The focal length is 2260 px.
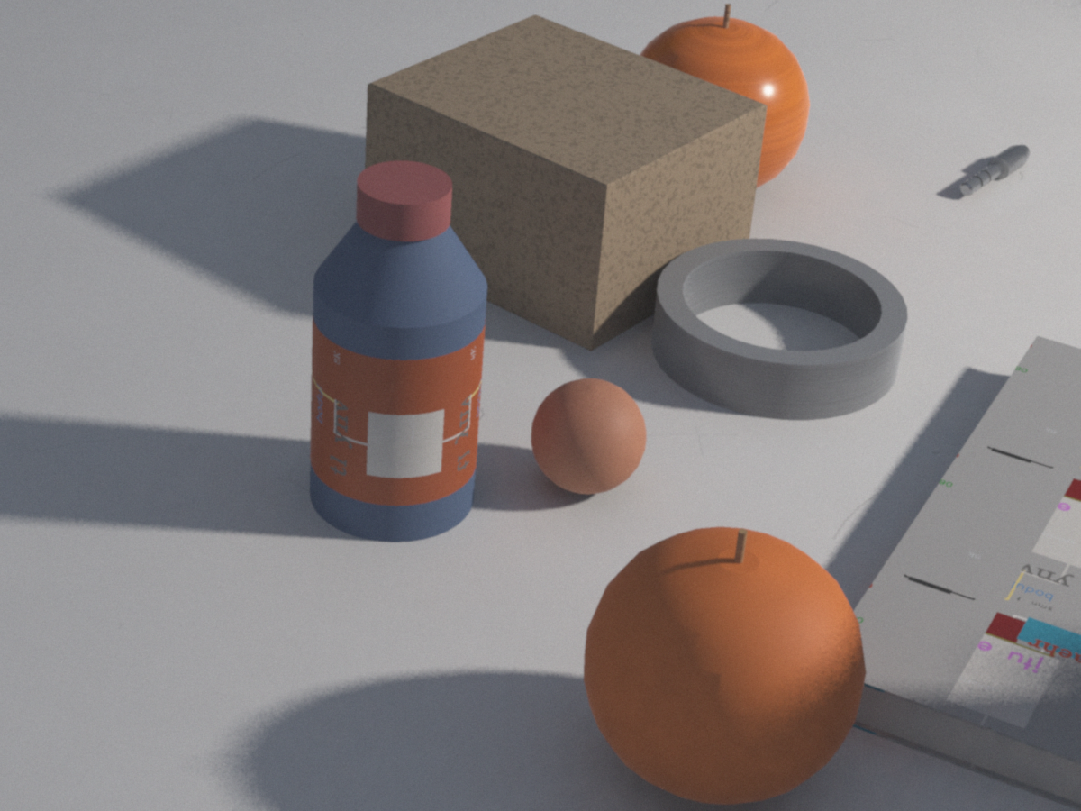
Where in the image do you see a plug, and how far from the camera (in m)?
(997, 168), 1.006 m

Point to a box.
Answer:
(573, 168)

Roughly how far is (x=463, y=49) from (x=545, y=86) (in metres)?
0.045

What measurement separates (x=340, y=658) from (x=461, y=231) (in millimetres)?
237

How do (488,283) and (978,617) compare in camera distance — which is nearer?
(978,617)

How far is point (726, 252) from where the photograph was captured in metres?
0.889

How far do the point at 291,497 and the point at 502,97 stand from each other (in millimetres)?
202

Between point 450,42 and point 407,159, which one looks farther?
point 450,42

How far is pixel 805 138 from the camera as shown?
1.037m

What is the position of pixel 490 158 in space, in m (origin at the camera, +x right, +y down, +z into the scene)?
(-0.019, -0.094, 0.859)

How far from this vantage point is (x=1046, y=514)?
2.500 feet

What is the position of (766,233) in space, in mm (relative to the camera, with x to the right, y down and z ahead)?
(95, -73, 956)

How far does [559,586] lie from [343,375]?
3.89 inches

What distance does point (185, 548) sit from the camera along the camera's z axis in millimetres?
742

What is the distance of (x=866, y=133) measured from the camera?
3.430 ft

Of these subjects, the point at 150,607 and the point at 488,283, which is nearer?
the point at 150,607

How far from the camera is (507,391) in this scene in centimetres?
83.7

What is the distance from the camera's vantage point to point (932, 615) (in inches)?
27.95

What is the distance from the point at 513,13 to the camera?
1.135 m
